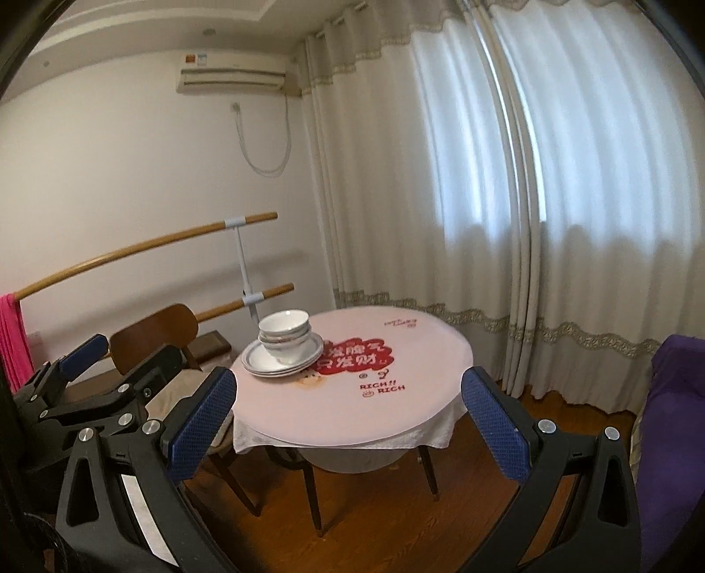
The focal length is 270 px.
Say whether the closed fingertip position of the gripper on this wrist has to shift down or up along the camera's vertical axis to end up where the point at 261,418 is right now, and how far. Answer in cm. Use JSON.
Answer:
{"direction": "down", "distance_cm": 20.6}

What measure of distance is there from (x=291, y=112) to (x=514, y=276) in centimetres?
205.1

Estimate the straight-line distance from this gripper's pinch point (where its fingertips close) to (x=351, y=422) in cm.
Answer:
35.3

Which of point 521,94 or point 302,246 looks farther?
point 302,246

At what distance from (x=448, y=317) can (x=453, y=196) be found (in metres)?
0.65

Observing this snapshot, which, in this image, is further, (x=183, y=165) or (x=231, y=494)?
(x=183, y=165)

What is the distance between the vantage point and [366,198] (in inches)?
65.72

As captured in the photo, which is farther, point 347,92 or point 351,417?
point 347,92

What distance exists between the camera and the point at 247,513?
79.9 cm

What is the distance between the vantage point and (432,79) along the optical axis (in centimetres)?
106.5

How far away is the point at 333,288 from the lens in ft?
7.23

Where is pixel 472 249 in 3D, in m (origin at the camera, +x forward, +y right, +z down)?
(1.259, 0.636, -0.204)

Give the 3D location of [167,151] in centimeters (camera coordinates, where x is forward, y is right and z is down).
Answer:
(135.3, -117.2, -91.2)

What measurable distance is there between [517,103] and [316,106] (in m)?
1.40

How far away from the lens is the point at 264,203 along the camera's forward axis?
188.2cm

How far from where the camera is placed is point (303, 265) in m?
2.14

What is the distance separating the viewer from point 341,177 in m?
1.77

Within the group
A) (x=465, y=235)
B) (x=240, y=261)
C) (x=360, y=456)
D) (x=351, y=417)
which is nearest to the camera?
(x=351, y=417)

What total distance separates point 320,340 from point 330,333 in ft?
0.45

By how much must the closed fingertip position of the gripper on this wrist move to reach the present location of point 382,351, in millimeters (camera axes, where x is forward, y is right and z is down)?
(522, 89, 112)

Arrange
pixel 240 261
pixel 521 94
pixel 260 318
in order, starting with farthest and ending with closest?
pixel 260 318 → pixel 240 261 → pixel 521 94

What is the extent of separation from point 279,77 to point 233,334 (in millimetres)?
2031

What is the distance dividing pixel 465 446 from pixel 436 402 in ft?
2.77

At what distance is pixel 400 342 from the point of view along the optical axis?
68.0cm

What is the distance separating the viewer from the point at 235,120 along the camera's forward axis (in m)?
1.63

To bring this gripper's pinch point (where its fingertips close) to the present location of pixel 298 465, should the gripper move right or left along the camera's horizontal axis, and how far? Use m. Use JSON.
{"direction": "left", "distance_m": 0.127}

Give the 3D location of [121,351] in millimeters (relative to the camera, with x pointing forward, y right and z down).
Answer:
(739, -819, 225)
